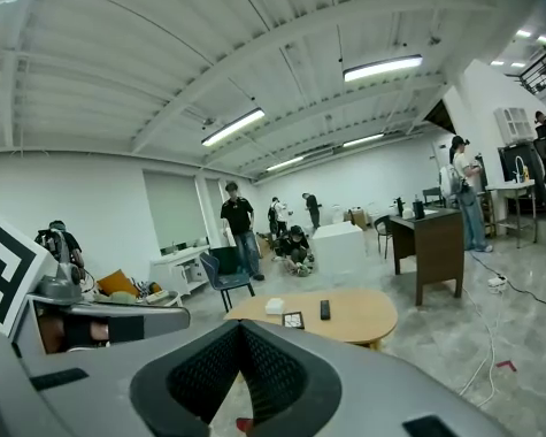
The surface at <367, 259> appears at a camera distance of 2.75 m.
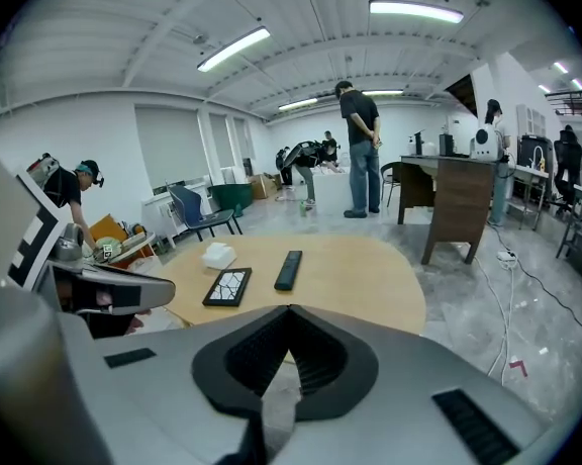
The surface at <215, 162> appears at a camera distance of 3.27 m.
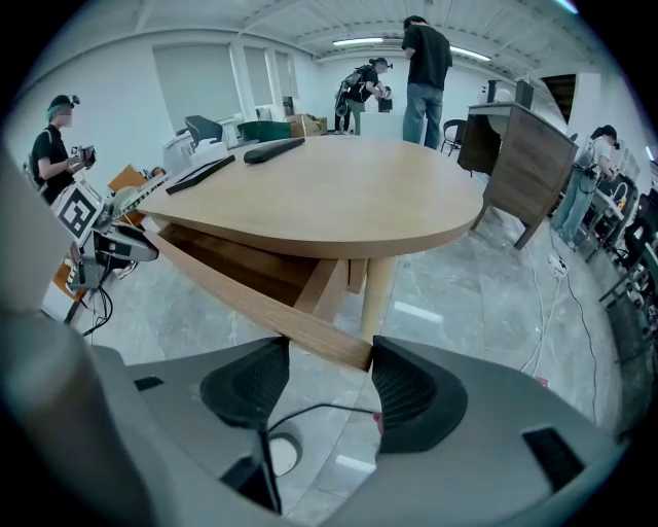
The surface at <218, 258> appears at a camera distance of 0.19 m.
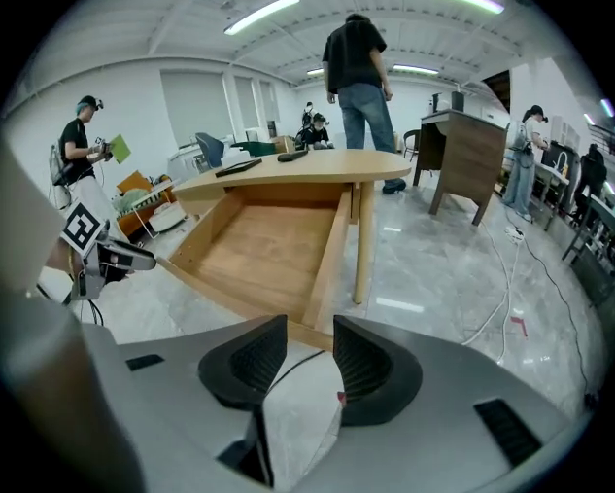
The surface at <377, 252> appears at a camera distance of 0.69 m.
